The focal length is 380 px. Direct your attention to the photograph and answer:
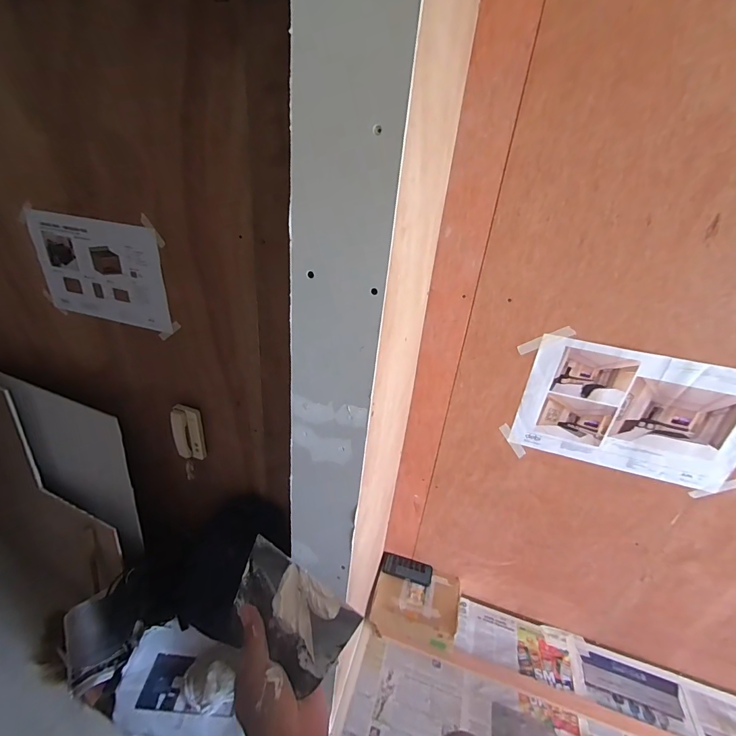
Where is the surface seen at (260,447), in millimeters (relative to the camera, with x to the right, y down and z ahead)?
(-370, 275, 1308)

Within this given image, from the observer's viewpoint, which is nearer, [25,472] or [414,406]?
[414,406]

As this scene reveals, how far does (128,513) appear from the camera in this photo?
1.51m

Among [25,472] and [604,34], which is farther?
[25,472]

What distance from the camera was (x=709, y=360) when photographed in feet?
2.59

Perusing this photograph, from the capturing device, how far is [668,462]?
905mm

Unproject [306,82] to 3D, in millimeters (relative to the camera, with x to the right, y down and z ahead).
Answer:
(-54, -253, 336)

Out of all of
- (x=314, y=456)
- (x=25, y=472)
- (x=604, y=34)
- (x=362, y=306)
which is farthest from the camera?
(x=25, y=472)

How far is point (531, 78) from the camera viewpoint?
678mm

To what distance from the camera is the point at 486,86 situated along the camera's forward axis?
2.290 ft

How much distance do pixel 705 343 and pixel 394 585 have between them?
1.09 meters

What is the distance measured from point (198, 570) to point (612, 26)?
1850 mm

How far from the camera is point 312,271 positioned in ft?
1.37

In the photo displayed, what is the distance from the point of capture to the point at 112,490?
147.9cm

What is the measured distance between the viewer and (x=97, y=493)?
1519 millimetres

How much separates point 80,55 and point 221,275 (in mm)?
582

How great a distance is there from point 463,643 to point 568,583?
372 millimetres

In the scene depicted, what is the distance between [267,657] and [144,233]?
109.2 centimetres

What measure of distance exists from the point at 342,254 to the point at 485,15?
59.7 centimetres

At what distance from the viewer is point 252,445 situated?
1.30 meters

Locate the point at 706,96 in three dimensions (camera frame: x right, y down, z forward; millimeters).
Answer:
(554, -443, 618)

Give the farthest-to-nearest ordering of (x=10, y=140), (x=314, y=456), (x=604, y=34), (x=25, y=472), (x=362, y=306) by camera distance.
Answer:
1. (x=25, y=472)
2. (x=10, y=140)
3. (x=604, y=34)
4. (x=314, y=456)
5. (x=362, y=306)

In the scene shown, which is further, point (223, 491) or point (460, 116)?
point (223, 491)
